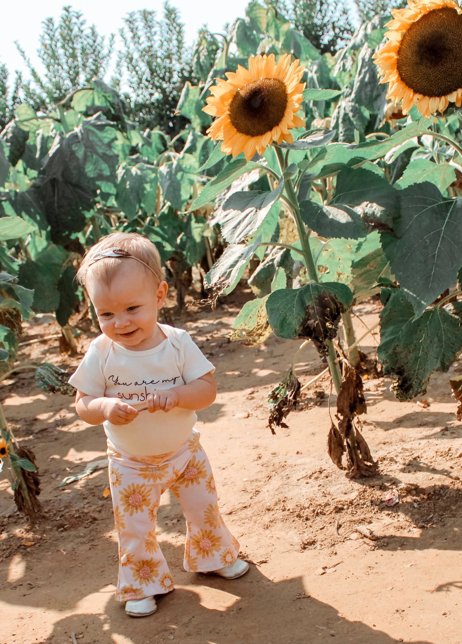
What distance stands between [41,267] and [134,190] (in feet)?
3.18

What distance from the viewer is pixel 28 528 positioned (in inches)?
106

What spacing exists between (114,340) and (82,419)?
25cm

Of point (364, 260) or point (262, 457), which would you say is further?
point (262, 457)

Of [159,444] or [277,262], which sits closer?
[159,444]

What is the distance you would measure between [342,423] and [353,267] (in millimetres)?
616

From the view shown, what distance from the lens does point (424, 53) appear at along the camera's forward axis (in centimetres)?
196

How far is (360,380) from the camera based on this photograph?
2.38 meters

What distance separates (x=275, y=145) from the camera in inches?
86.8

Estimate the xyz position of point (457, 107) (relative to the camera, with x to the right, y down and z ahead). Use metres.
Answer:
(0.75, -0.71, 2.06)

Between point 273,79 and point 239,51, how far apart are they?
3.86m

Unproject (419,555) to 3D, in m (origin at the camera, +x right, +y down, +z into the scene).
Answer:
(0.61, 0.75, 2.02)

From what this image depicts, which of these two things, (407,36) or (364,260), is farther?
(364,260)

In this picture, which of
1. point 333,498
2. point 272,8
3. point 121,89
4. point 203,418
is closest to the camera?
point 333,498

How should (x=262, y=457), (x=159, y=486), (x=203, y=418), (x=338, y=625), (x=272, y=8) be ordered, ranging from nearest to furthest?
(x=338, y=625), (x=159, y=486), (x=262, y=457), (x=203, y=418), (x=272, y=8)

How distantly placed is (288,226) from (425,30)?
1413 millimetres

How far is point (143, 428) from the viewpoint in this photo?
76.9 inches

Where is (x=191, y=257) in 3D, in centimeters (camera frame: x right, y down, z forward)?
(-36, -60, 582)

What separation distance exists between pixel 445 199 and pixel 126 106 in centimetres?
830

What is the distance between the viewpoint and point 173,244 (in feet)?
19.7

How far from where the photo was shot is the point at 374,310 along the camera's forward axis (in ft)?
17.1

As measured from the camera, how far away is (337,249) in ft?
8.53

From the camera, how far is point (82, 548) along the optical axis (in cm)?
251
